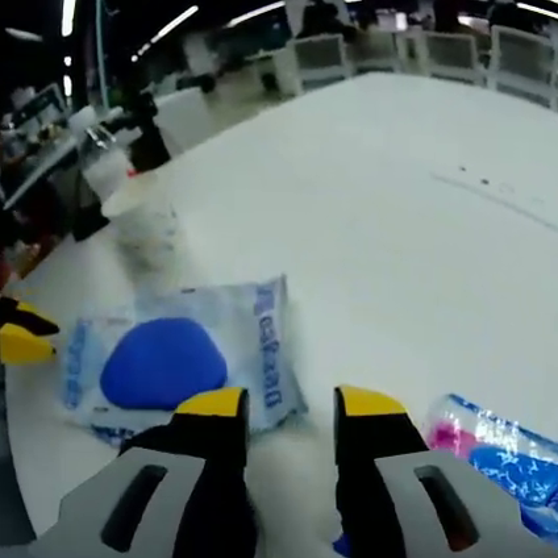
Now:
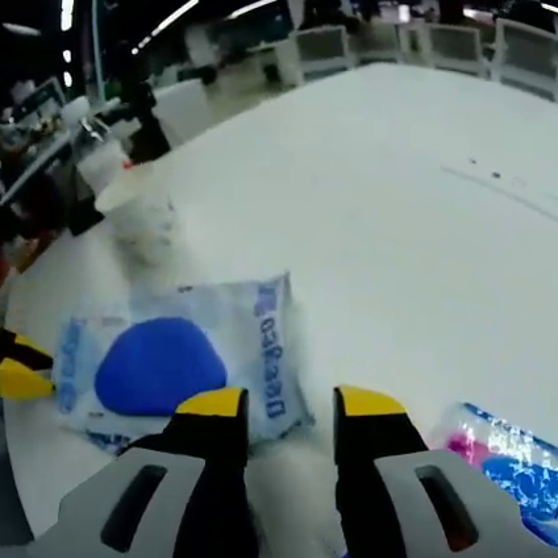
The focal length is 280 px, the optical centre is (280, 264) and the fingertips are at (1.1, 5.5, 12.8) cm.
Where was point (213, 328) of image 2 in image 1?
[215, 327]
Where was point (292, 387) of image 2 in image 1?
[289, 379]
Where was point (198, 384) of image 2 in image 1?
[198, 382]
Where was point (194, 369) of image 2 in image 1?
[195, 365]
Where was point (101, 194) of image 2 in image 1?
[108, 200]
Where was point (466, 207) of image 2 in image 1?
[456, 213]
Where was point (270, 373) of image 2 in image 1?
[268, 365]
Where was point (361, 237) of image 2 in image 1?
[354, 242]
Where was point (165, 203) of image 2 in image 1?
[168, 210]
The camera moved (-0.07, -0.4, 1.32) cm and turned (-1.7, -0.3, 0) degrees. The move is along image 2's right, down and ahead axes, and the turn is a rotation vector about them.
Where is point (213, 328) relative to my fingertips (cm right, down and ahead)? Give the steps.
In image 1: (215, 327)
Lens distortion: small
With the camera's turn undone = (215, 327) rotated by (1.7, 0.3, 0) degrees = (217, 318)
Shift in y = 318 - 328 = -10 px
Pixels from centre = 318 - 264 = 54 px
Depth = (focal length * move down - pixels from centre * move ahead) / shift = (280 * (-0.4) - 54 * 1.32) / (-10) = (-112 - 71.28) / (-10) = -183.28 / (-10) = 18.3 cm
Right of the camera ≈ -4.5 cm
Down from the camera ≈ 4.3 cm
From the fingertips = (right, down, depth) - fingertips = (-4.5, 4.3, 18.3) - (1.1, 5.5, 12.8) = (-5.6, -1.2, 5.5) cm
Between the fingers? no
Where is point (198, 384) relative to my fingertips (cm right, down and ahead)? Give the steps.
In image 1: (198, 382)
Lens distortion: too large to triangulate
Depth by eye ≈ 15.3 cm
Right of the camera ≈ -5.0 cm
Down from the camera ≈ 7.3 cm
From the fingertips = (right, down, depth) - fingertips = (-5.0, 7.3, 15.3) - (1.1, 5.5, 12.8) = (-6.1, 1.8, 2.5) cm
Between the fingers? no
